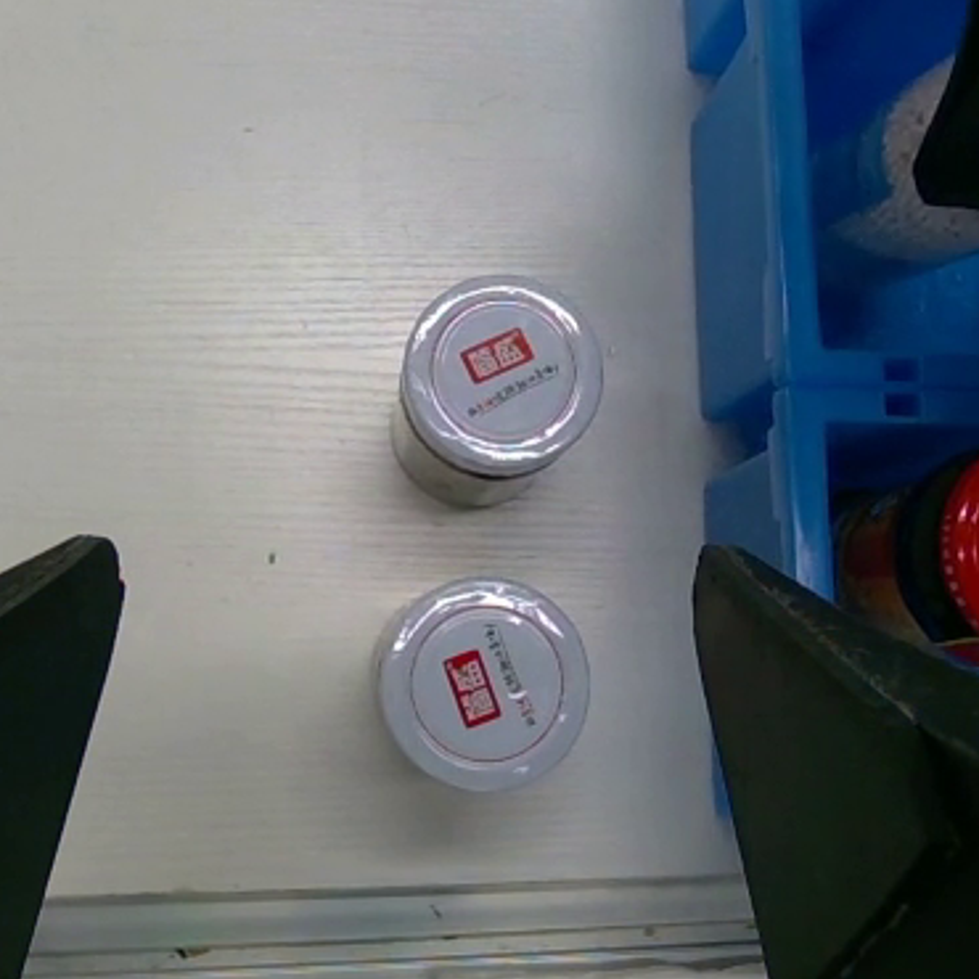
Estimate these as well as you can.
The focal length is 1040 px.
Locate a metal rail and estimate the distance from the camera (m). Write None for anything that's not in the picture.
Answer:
(276, 969), 0.37 m
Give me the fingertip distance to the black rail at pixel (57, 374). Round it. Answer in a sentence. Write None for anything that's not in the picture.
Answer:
None
